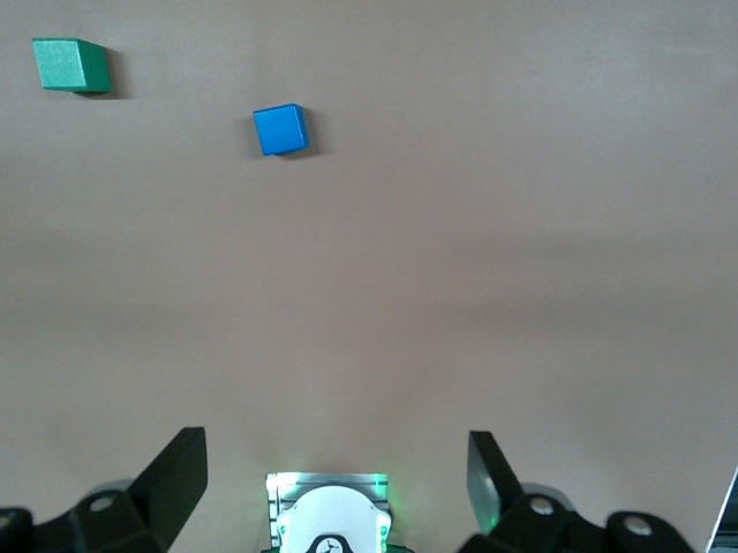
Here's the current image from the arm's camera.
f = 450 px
How far away does pixel <708, 275> sit from the point where this was shot? Use inches. No need to be exact. Digits only.

24

Give me the depth of pixel <501, 508>. Use inches. No need to be exact. Digits only.

4

If I'm looking through this camera, how far away is pixel <610, 298>? Use inches. No need to be exact. Digits only.

25

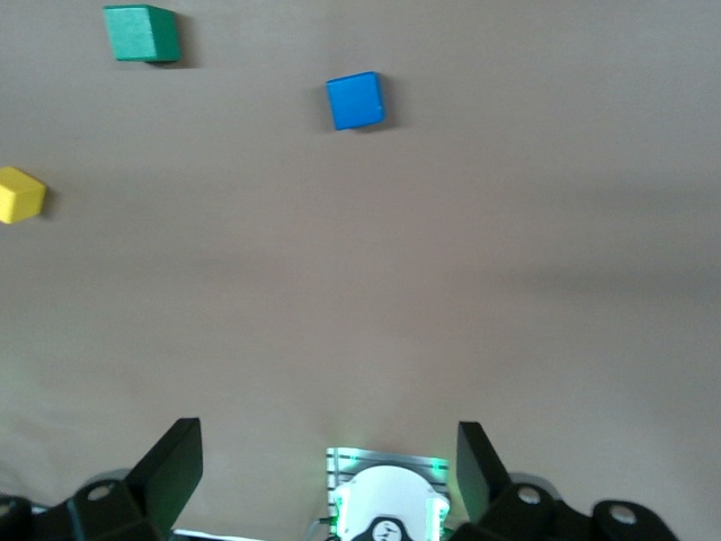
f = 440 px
How far away does pixel <555, 24> sit from the point where this was shot? Use inches. No need to be exact. Digits only.

17

Give me the depth of pixel <313, 115>. Use inches. No need to be exact. Digits only.

20

If I'm looking through this camera, how far away is pixel <174, 380>? Use inches. No need to be exact. Digits only.

27

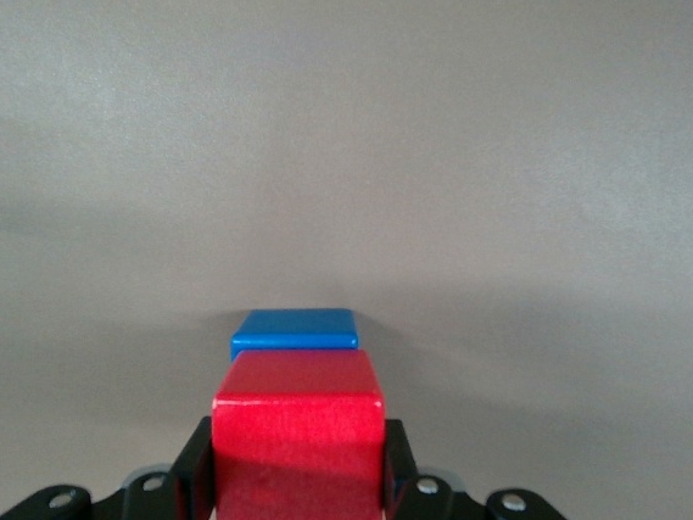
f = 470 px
How far away does pixel <368, 211> sit from the point where this was shot? Use inches. No need to be exact. Digits only.

9

Give me the depth of pixel <221, 42>. Use inches. No need to be exact. Digits only.

8

If I'm looking through this camera, how far away is pixel <581, 9>? Use inches. No need to be exact. Digits only.

9

